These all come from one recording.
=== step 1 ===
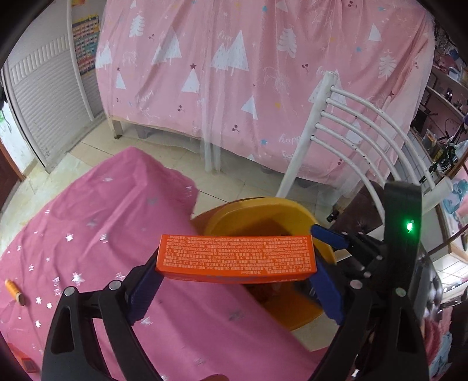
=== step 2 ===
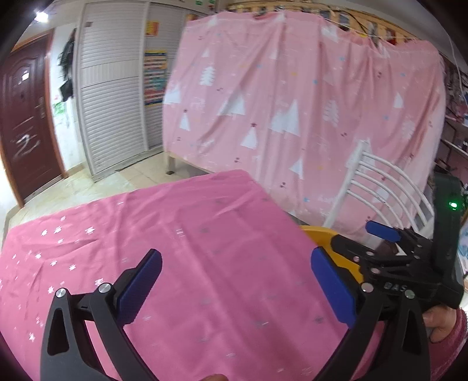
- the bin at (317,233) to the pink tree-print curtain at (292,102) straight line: 0.825 m
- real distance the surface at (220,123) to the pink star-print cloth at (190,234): 1.115 m
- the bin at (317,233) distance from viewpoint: 0.415 m
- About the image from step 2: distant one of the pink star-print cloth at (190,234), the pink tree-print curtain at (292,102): the pink tree-print curtain
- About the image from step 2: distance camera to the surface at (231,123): 1.143 m
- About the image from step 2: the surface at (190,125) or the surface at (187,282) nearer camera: the surface at (187,282)
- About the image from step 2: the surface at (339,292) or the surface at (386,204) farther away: the surface at (386,204)
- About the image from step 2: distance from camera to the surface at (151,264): 0.095 m
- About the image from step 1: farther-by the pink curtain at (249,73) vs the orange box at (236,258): 0.597 m
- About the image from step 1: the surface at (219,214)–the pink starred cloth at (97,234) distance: 0.190 m
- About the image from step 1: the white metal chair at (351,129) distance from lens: 0.314 m
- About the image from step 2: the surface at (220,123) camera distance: 1.177 m
